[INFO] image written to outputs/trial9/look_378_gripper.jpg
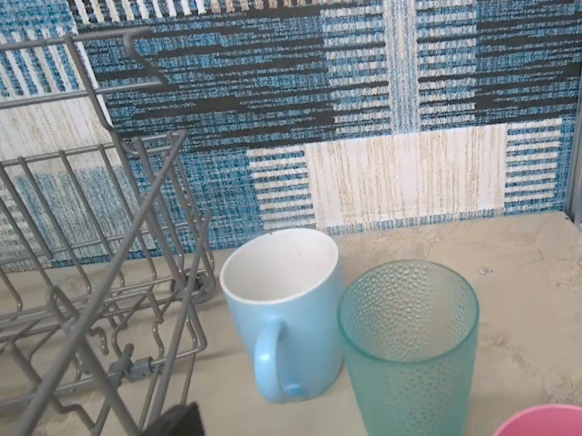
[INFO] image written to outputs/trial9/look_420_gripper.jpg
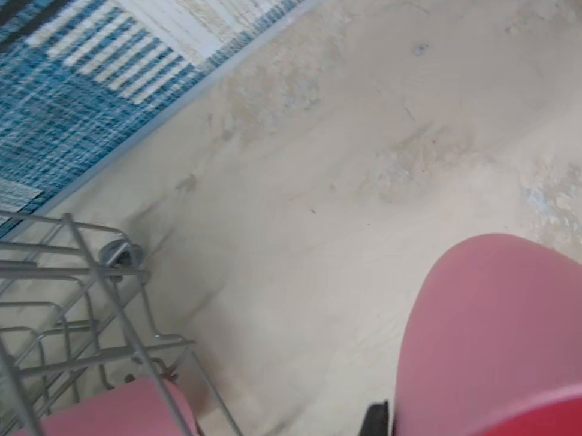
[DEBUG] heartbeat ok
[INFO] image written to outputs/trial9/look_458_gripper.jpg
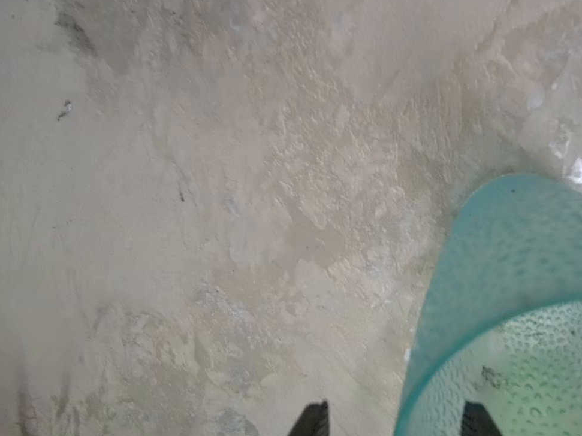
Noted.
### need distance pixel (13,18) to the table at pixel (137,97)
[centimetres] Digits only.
6.6

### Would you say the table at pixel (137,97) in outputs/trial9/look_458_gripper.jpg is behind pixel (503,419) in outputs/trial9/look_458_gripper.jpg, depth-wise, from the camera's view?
yes

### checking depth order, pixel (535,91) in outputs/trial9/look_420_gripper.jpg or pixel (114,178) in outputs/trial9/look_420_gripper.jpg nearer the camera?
pixel (535,91) in outputs/trial9/look_420_gripper.jpg

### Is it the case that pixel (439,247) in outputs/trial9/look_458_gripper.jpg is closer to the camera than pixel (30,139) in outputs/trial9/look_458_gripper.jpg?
yes

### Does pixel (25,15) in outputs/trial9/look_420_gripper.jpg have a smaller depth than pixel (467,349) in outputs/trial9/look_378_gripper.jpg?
no

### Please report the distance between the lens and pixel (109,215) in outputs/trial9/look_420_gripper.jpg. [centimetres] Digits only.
45.1

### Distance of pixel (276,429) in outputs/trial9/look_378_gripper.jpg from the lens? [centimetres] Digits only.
31.2

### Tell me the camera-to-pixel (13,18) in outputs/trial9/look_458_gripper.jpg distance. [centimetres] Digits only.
22.4

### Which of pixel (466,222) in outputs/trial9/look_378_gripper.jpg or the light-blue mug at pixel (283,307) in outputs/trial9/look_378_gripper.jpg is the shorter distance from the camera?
light-blue mug at pixel (283,307) in outputs/trial9/look_378_gripper.jpg

